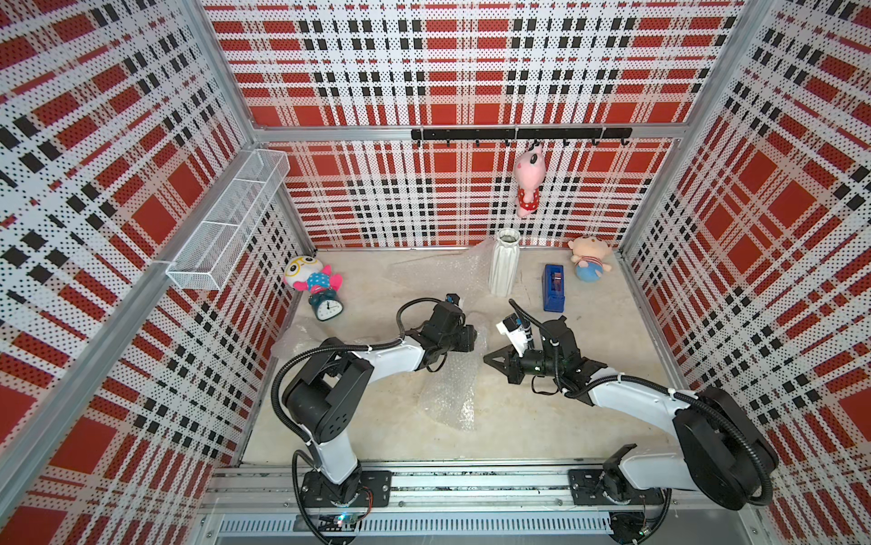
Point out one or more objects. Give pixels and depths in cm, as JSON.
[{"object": "white wire mesh shelf", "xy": [217, 243], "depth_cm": 72.9}, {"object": "tall white ribbed vase", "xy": [504, 264], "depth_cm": 97.8}, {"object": "white pink owl plush", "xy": [304, 273], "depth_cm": 107.9}, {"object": "pink hanging plush toy", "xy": [529, 182], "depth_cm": 93.9}, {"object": "teal alarm clock", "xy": [326, 304], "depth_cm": 101.6}, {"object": "bubble wrap pile", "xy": [465, 274], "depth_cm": 110.1}]
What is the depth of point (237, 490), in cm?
76.3
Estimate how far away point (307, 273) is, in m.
1.077
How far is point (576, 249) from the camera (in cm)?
115.7
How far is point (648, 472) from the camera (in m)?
0.580
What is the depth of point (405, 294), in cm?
113.6
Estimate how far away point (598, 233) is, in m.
1.230
